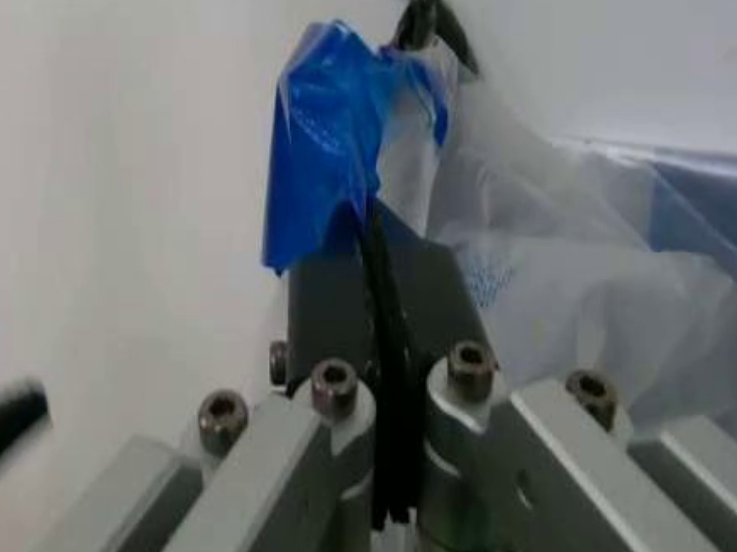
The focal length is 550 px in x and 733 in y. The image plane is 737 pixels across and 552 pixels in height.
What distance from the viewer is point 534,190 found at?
0.276m

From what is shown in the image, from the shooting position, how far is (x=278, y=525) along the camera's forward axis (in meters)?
0.067

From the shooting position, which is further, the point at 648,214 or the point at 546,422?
the point at 648,214

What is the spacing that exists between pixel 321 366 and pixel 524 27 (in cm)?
23.2

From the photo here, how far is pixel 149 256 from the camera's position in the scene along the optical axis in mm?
427

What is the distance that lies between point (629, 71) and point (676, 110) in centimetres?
2.3

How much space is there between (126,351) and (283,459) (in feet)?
1.422

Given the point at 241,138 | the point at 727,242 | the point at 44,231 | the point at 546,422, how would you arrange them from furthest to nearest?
the point at 44,231
the point at 241,138
the point at 727,242
the point at 546,422

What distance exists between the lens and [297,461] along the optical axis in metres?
0.071

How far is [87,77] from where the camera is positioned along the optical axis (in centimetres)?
43.6

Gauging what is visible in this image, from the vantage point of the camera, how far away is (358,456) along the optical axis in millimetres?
86

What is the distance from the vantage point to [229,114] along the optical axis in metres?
0.371

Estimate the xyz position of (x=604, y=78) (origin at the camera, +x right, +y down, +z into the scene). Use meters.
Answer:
(0.109, -0.069, 0.266)

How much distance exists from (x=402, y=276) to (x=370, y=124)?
35 millimetres

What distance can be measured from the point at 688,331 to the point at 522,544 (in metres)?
0.207

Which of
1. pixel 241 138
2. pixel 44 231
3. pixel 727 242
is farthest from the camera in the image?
pixel 44 231

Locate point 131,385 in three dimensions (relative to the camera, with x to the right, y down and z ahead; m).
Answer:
(-0.204, 0.071, 0.456)

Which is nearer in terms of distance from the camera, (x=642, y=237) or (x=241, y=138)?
(x=642, y=237)

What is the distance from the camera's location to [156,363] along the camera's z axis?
0.438 m

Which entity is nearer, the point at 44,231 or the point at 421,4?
the point at 421,4

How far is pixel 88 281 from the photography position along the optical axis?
1.538ft

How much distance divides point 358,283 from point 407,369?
20 millimetres

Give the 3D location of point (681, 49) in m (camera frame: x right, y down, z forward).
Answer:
(0.135, -0.074, 0.251)
